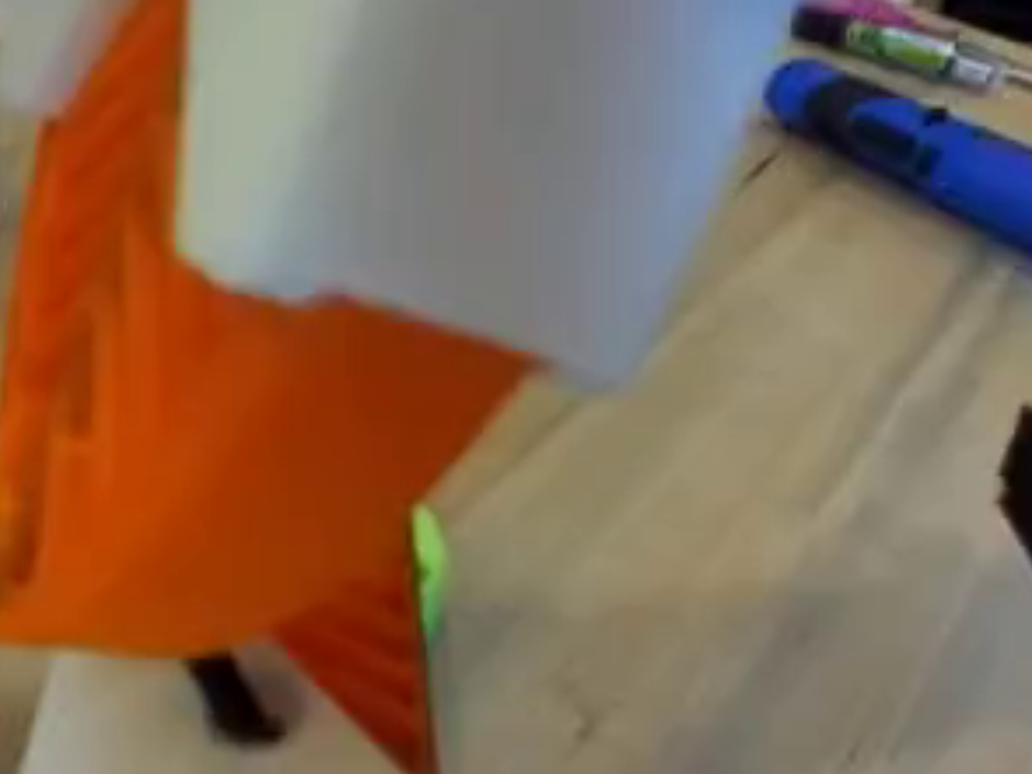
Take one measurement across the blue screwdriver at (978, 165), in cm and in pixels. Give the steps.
True size ~ 4.2 cm
Endpoints: (957, 215), (991, 135)
Apparent size = sqrt((991 - 957)**2 + (215 - 135)**2) = 87 px
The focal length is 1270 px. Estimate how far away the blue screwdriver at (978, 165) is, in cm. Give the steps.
Distance from the camera = focal length * true size / apparent size = 1270 * 4.2 / 87 = 61.3 cm
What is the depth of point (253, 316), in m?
0.10
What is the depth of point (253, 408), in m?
0.10
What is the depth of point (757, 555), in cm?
42.3
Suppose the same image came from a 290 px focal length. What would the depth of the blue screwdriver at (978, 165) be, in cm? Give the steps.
Distance from the camera = focal length * true size / apparent size = 290 * 4.2 / 87 = 14.0 cm
